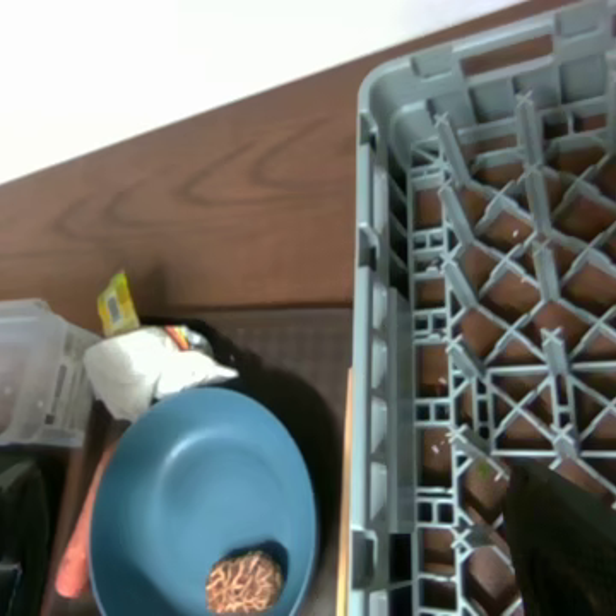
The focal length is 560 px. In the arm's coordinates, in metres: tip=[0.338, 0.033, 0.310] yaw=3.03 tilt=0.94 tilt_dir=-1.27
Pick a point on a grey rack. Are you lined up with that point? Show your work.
Grey rack: pixel (596, 257)
Spot straight below the gripper: (516, 535)
Error right in the picture ~ 0.076 m
Error up in the picture ~ 0.173 m
Picture right, in the arm's axes = (cos(yaw), sin(yaw)) = (cos(3.03), sin(3.03)) = (-0.994, 0.111)
Picture up, in the arm's axes = (-sin(yaw), cos(yaw)) = (-0.111, -0.994)
Move = error right * picture right + error up * picture up = 0.076 * (-0.994, 0.111) + 0.173 * (-0.111, -0.994) = (-0.095, -0.164) m
Goal = tip + move = (0.338, 0.033) + (-0.095, -0.164) = (0.243, -0.131) m
Length of the move = sqrt((-0.095)**2 + (-0.164)**2) = 0.190 m
Lined up (within 0.02 m)? 0.190 >= 0.02, so no
